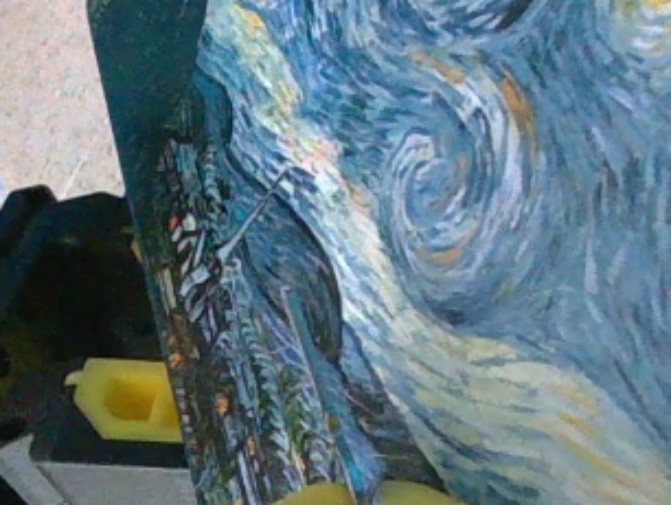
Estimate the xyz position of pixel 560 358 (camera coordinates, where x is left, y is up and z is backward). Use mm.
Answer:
(-22, -10, -85)

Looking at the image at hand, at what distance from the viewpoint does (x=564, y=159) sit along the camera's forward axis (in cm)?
8.7

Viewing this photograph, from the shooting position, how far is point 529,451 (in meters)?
0.087

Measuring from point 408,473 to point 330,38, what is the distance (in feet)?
0.198

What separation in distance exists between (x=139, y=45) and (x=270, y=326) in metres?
0.075

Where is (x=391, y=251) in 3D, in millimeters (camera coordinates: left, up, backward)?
(-7, 0, -106)

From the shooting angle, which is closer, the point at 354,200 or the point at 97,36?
the point at 354,200

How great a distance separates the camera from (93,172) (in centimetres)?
37.9

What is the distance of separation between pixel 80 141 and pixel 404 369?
1.064 feet

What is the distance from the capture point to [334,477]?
0.111 meters

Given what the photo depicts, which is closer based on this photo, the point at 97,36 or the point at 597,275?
the point at 597,275

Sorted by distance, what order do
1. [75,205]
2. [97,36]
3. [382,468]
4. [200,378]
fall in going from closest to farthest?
[382,468], [200,378], [97,36], [75,205]

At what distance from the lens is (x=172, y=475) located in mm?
153

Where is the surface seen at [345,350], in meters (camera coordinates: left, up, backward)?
(-0.001, -0.012, -0.112)

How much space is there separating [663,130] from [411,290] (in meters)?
0.036

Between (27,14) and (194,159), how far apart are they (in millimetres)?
380

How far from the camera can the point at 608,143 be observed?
3.25 inches

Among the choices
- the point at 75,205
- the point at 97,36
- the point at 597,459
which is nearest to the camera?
the point at 597,459

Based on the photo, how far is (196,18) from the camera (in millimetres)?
153

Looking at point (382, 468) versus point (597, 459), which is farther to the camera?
point (382, 468)

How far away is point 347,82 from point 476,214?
0.032 meters

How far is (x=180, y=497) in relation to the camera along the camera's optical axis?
15.6 cm

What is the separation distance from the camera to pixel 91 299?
20.9 cm
